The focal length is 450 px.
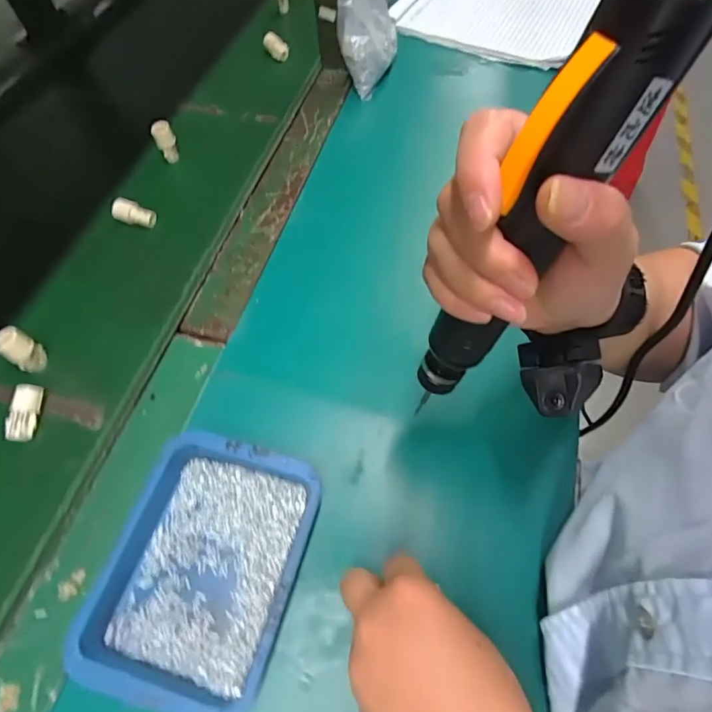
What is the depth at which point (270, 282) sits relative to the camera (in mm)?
449

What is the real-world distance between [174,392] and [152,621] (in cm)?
16.5

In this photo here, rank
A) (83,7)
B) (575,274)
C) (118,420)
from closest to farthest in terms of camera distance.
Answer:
(575,274)
(118,420)
(83,7)

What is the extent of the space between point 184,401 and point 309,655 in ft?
0.680

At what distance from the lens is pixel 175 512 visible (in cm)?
33.2

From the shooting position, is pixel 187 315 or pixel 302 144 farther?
pixel 302 144

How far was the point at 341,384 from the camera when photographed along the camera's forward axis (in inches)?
17.68

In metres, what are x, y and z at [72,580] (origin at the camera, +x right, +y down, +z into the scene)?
(-0.192, 0.152, 0.315)

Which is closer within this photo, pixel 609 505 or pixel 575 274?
pixel 575 274

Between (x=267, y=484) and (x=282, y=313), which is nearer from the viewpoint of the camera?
(x=267, y=484)

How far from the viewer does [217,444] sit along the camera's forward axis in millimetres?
336

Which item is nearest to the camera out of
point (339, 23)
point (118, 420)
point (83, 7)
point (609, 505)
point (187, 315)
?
point (609, 505)

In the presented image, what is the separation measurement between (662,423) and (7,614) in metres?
0.431

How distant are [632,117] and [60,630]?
0.408 meters

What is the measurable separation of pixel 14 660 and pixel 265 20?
0.836m

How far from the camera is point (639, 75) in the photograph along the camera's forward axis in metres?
0.129

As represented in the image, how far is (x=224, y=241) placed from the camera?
0.467m

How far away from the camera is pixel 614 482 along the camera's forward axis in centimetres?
25.1

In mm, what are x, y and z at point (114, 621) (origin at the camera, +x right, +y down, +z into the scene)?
(-157, 172, 302)

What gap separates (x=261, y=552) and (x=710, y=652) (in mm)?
248

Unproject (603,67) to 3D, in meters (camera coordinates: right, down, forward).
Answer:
(0.073, -0.085, 0.129)

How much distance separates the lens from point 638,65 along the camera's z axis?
4.99 inches

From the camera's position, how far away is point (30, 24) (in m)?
0.652
